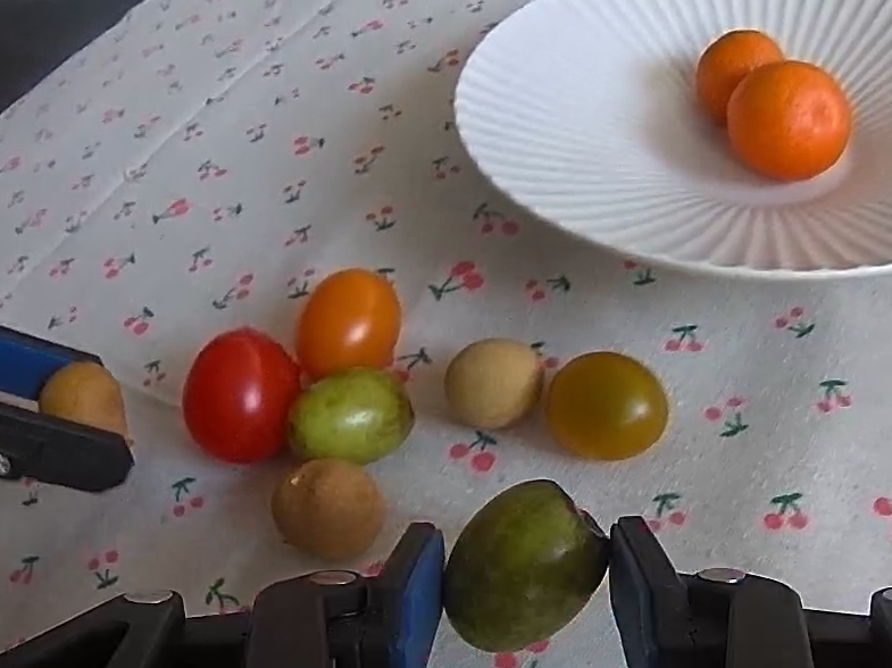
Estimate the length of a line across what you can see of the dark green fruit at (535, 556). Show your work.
Real size ≈ 2.9 cm
Edge pixels: (456, 632), (582, 511)
Apparent size = √((582 - 456)² + (632 - 511)²) = 175 px
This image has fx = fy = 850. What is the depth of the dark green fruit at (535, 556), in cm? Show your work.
Depth = focal length · real size / apparent size = 850 · 2.9 / 175 = 14.1 cm
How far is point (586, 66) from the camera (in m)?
0.32
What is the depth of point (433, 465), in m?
0.23
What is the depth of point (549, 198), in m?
0.25
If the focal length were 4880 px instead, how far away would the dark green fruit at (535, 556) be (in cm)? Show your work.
Depth = focal length · real size / apparent size = 4880 · 2.9 / 175 = 80.9 cm
